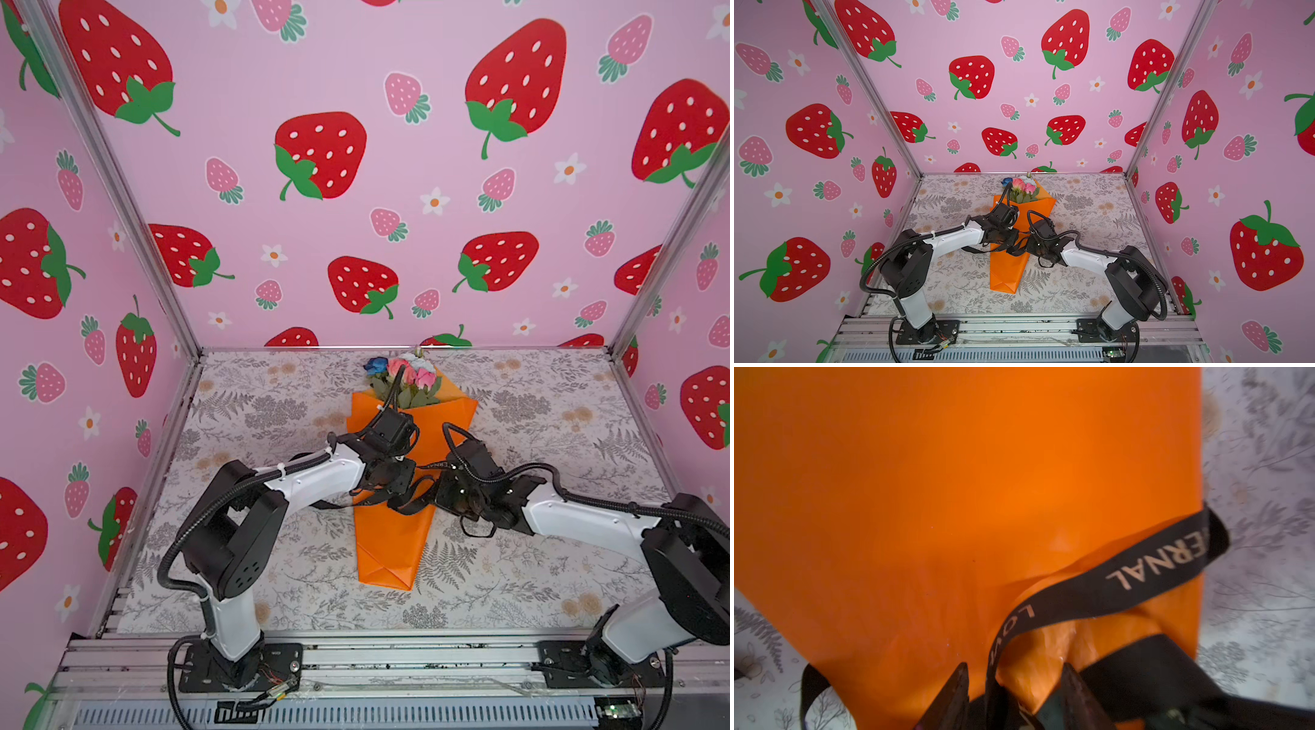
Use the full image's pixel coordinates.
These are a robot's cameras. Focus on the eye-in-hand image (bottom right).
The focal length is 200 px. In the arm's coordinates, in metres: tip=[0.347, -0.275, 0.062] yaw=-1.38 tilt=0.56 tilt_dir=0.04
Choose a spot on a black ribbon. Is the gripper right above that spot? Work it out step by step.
Black ribbon: at (1142, 568)
Where the gripper would land: (1011, 656)
Gap right in the image ≈ 0.060 m
Gap up in the image ≈ 0.046 m
Image right, in the arm's axes = (cos(yaw), sin(yaw)) = (cos(-1.38), sin(-1.38)) = (0.190, -0.982)
Image up, in the arm's axes = (-sin(yaw), cos(yaw)) = (0.982, 0.190)
Move = gap right × image right + gap up × image up = 0.060 × (0.190, -0.982) + 0.046 × (0.982, 0.190) = (0.057, -0.050) m
Target = tip + move = (0.347, -0.275) + (0.057, -0.050) = (0.404, -0.325) m
Length of the move = √(0.057² + (-0.050)²) = 0.076 m
Lined up (within 0.02 m)? 0.076 ≥ 0.02, so no
